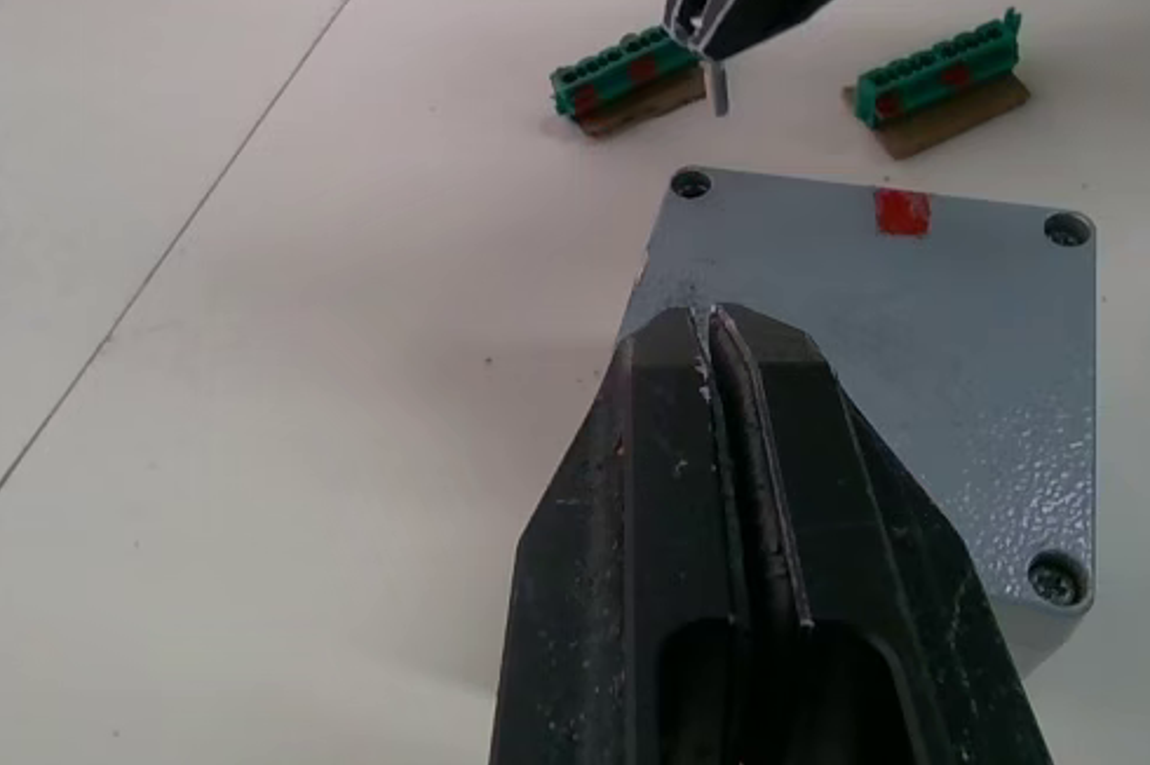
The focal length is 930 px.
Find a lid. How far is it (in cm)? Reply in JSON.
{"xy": [871, 339], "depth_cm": 15.3}
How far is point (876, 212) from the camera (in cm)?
16.8
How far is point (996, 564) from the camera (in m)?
0.127
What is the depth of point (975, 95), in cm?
25.7
